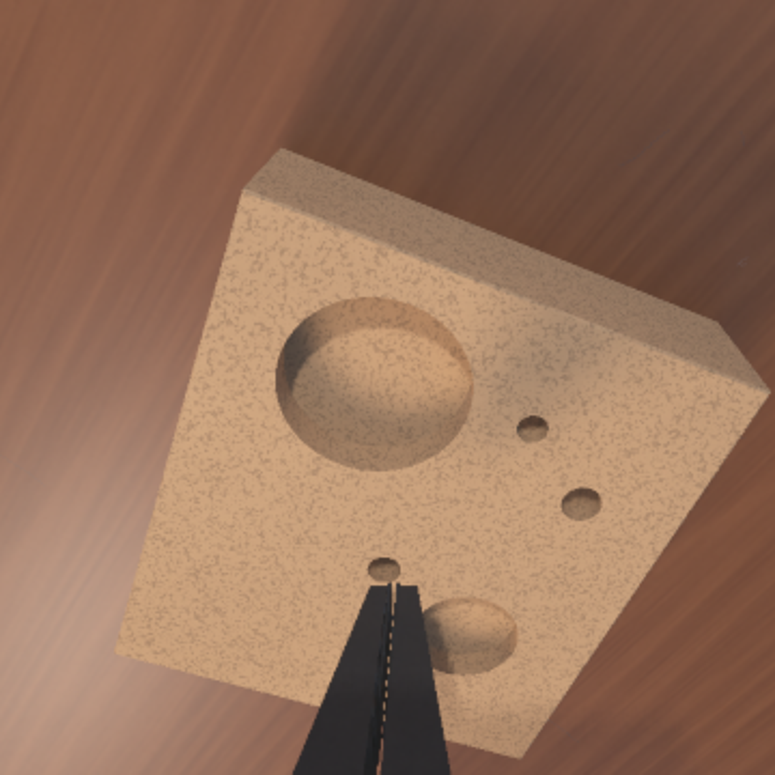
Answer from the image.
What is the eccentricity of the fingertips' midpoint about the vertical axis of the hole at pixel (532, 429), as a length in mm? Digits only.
33
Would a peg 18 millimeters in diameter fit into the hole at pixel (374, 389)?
yes
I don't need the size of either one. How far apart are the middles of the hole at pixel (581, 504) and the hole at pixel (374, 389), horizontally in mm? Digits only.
47
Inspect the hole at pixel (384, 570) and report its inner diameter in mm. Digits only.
7
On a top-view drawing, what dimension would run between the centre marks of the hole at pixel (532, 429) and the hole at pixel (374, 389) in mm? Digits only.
30
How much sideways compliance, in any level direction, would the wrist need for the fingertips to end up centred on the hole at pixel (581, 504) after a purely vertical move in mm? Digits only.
36
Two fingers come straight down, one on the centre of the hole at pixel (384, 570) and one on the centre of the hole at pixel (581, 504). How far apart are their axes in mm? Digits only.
43
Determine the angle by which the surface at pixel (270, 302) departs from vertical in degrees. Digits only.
90
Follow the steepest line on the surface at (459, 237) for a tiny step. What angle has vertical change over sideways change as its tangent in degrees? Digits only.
90
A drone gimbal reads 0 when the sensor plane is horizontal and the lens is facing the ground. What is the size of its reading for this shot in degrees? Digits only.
29
